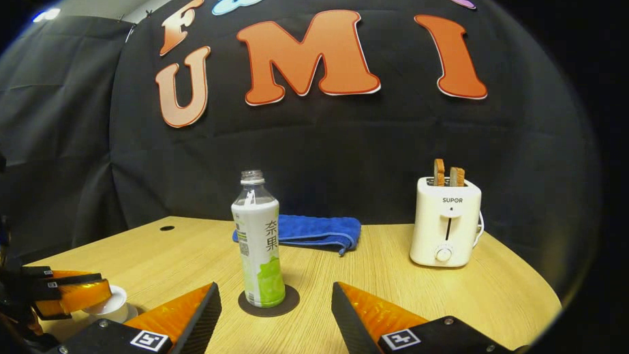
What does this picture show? A gripper's view of a wooden table with a bottle on a dark coaster, a blue cloth and a white toaster holding bread, in front of a black backdrop with large letters.
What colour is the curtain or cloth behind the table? Black
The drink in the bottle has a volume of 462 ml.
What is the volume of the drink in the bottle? 462 ml
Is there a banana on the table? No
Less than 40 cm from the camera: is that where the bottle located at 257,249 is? yep
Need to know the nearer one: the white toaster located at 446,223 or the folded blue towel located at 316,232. the white toaster
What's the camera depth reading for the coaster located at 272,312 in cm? 23.1 cm
